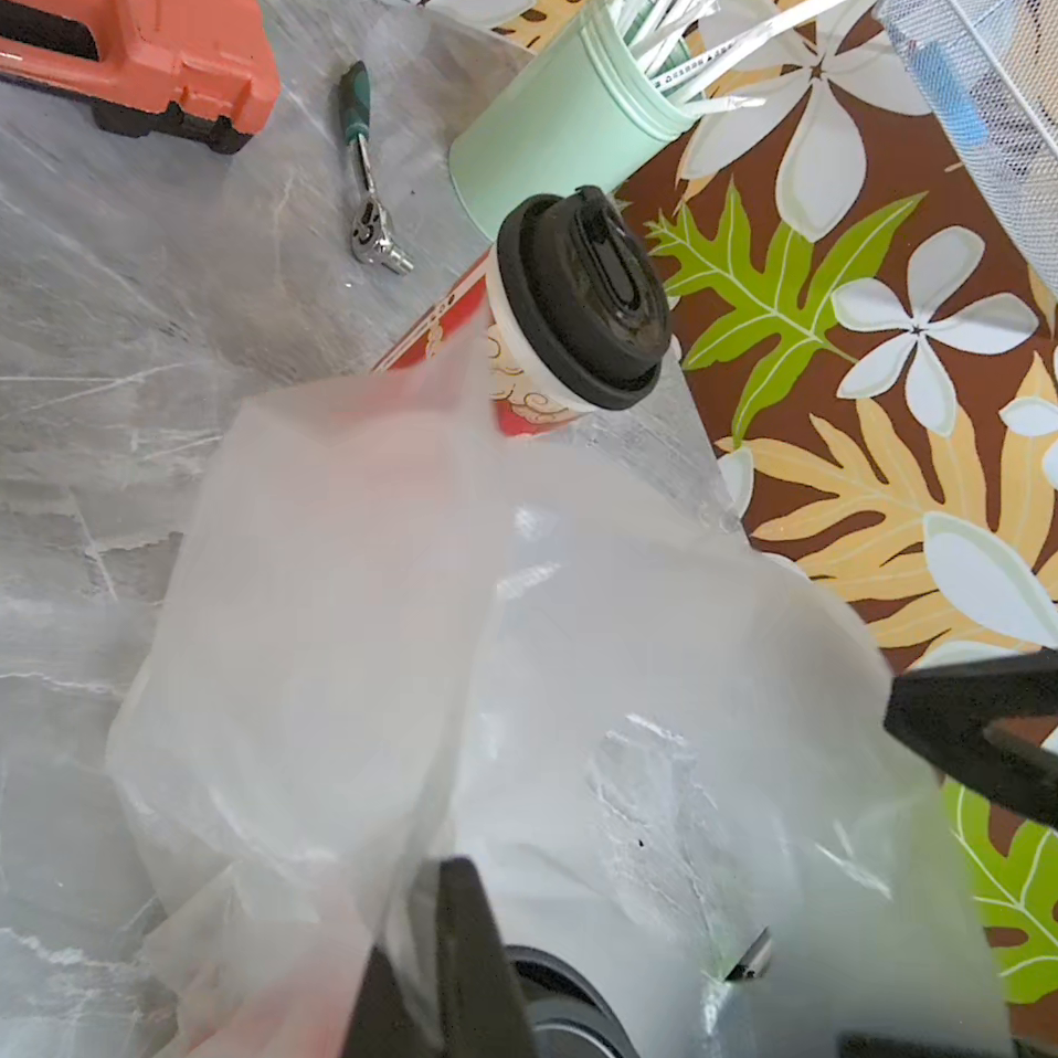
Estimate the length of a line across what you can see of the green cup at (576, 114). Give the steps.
Real size ≈ 15.1 cm
Edges: (464, 206), (638, 65)
Apparent size = √((638 - 464)² + (206 - 65)²) = 224 px
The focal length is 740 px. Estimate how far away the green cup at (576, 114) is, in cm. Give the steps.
Depth = focal length × real size / apparent size = 740 × 15.1 / 224 = 49.9 cm
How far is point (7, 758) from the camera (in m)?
0.273
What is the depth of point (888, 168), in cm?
62.1
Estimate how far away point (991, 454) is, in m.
0.588
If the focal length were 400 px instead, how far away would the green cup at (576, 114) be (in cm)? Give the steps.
Depth = focal length × real size / apparent size = 400 × 15.1 / 224 = 27.0 cm
